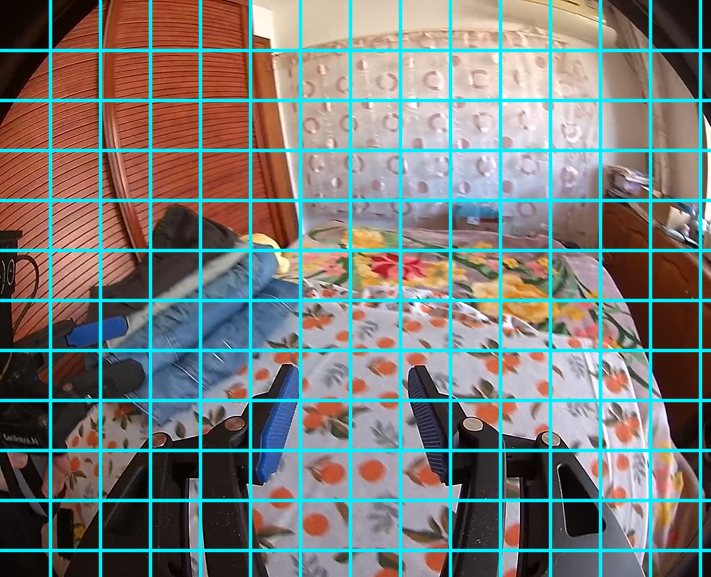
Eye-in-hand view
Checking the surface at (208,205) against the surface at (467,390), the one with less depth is the surface at (467,390).
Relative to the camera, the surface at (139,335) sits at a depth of 0.223 meters.
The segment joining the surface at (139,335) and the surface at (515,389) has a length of 0.415 meters.
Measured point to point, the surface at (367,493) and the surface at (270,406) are 0.179 meters apart.
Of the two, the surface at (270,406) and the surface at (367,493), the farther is the surface at (367,493).
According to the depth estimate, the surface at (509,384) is 0.268 meters from the camera.
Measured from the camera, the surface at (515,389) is 0.260 meters away.
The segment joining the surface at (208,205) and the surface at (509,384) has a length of 1.027 meters.
